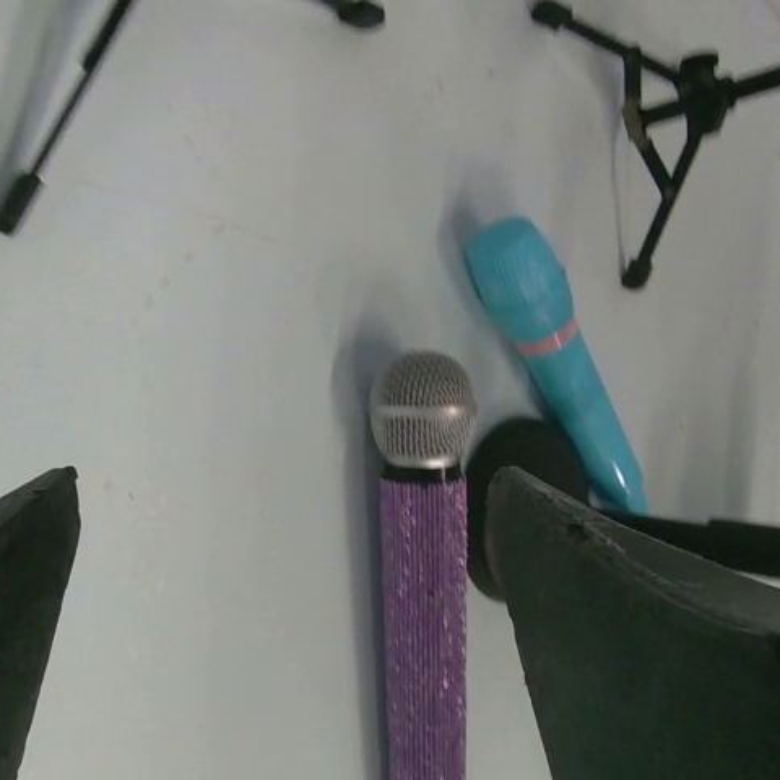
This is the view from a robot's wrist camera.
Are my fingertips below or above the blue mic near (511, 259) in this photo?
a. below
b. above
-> a
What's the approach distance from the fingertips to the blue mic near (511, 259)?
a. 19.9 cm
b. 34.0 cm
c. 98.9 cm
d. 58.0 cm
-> a
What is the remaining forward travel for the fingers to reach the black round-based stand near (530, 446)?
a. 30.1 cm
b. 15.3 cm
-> b
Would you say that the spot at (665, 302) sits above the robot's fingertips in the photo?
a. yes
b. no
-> a
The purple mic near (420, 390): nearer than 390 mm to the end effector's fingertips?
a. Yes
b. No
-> a
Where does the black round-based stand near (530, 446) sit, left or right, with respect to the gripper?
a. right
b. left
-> a
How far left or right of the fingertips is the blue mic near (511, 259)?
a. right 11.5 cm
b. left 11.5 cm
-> a
